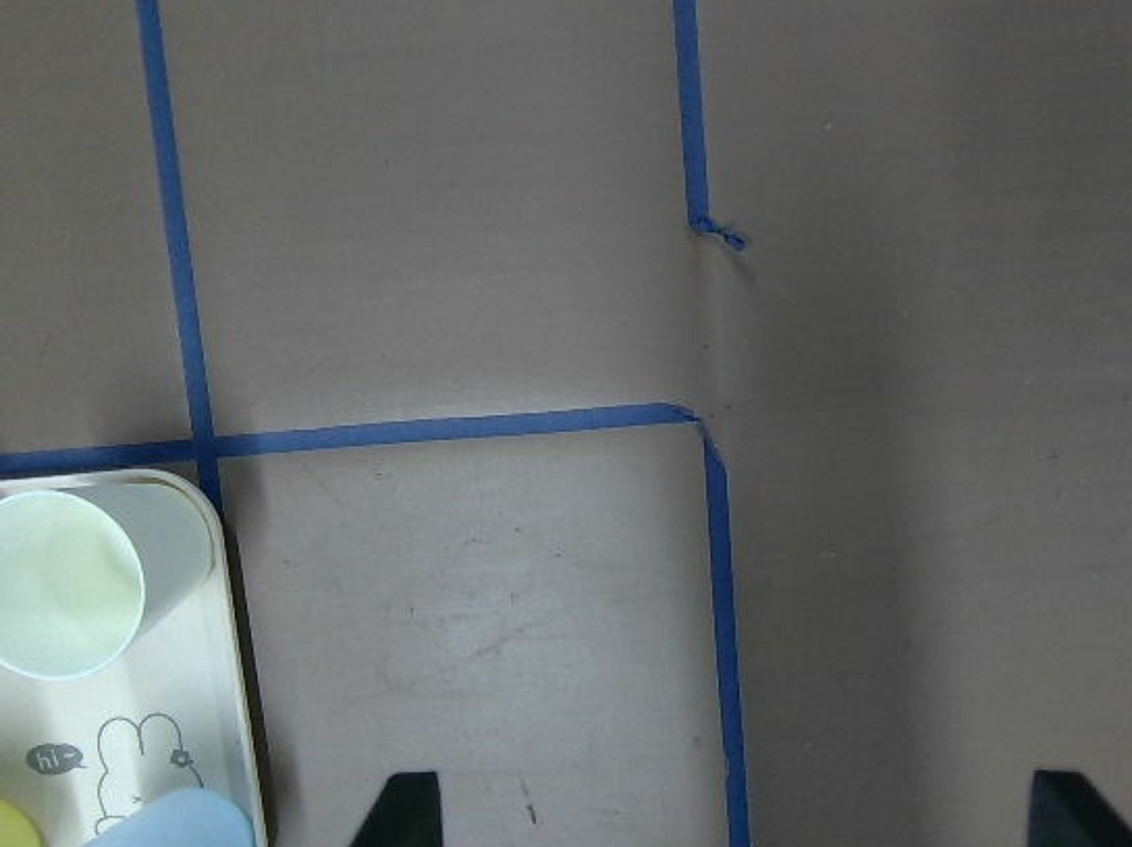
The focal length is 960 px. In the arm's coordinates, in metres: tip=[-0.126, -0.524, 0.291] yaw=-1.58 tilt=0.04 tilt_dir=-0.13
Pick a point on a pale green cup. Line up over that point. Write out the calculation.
Pale green cup: at (73, 578)
Spot straight below the gripper: (698, 518)
Error right in the image ≈ -0.301 m
Error up in the image ≈ -0.021 m
Image right, in the arm's axes = (cos(yaw), sin(yaw)) = (cos(-1.58), sin(-1.58)) = (-0.009, -1.000)
Image up, in the arm's axes = (-sin(yaw), cos(yaw)) = (1.000, -0.009)
Move = error right × image right + error up × image up = -0.301 × (-0.009, -1.000) + (-0.021) × (1.000, -0.009) = (-0.018, 0.301) m
New position = tip + move = (-0.126, -0.524) + (-0.018, 0.301) = (-0.144, -0.223) m
Length of the move = √((-0.018)² + 0.301²) = 0.302 m
Lined up to begin with (within 0.02 m)? 0.302 ≥ 0.02, so no
